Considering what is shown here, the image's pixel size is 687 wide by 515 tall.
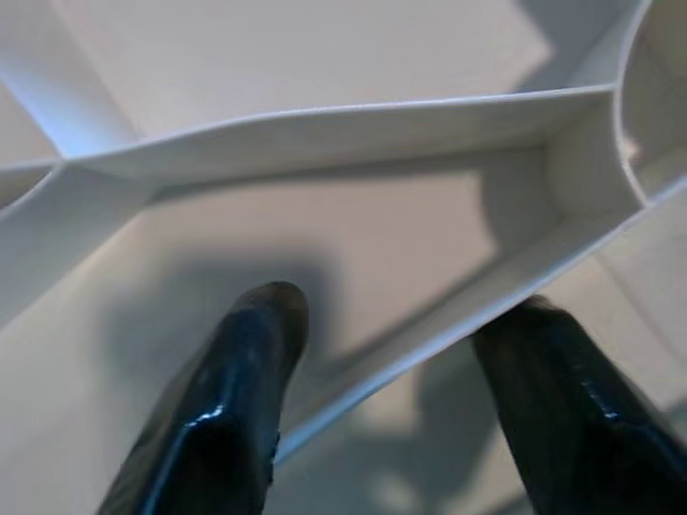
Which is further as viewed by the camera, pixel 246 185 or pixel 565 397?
pixel 246 185

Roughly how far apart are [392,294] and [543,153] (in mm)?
53

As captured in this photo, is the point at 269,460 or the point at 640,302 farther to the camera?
the point at 640,302

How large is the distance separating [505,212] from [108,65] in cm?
12.4

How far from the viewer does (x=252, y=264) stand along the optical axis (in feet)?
0.381

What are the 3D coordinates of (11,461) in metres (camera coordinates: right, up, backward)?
(-0.091, -0.055, -0.116)

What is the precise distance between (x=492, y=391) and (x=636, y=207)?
0.044m

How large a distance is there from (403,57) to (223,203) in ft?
0.205

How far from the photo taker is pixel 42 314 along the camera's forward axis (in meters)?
0.122

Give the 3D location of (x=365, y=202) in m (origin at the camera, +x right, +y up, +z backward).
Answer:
(0.004, 0.014, -0.116)

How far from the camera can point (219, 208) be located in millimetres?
119

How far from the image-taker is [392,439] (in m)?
0.106

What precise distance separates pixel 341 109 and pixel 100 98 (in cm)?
8.8

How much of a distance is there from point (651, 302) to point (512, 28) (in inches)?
3.14

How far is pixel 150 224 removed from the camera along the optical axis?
0.397 ft

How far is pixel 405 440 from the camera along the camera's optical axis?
4.16 inches

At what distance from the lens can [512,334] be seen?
0.077 metres

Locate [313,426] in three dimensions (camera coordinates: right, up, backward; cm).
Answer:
(-0.7, -3.4, -8.7)

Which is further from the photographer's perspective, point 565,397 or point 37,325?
point 37,325

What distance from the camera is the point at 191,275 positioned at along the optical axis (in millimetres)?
119

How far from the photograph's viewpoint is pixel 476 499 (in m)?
0.103
